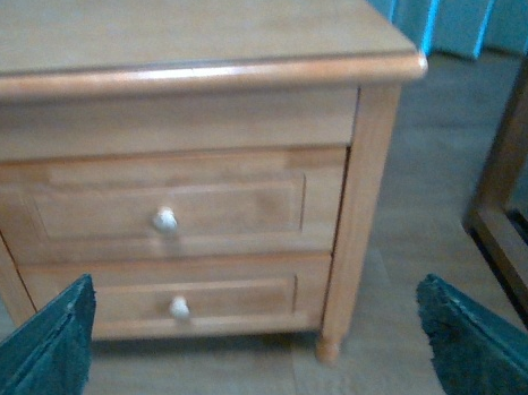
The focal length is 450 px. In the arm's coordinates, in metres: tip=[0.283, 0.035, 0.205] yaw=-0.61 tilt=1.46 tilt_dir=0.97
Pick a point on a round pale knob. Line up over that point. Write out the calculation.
Round pale knob: at (165, 221)
Where the gripper would land: below the picture
Gap right in the picture ~ -0.079 m
Gap up in the picture ~ 0.286 m
Picture right, in the arm's axes = (cos(yaw), sin(yaw)) = (cos(-0.61), sin(-0.61)) = (0.820, -0.573)
Picture up, in the arm's axes = (-sin(yaw), cos(yaw)) = (0.573, 0.820)
Move = gap right * picture right + gap up * picture up = -0.079 * (0.820, -0.573) + 0.286 * (0.573, 0.820) = (0.099, 0.280) m
Target = tip + move = (0.283, 0.035) + (0.099, 0.280) = (0.382, 0.315) m
Distance to move = sqrt(0.099**2 + 0.280**2) = 0.297 m
Lined up already (within 0.02 m)? 0.297 >= 0.02, so no
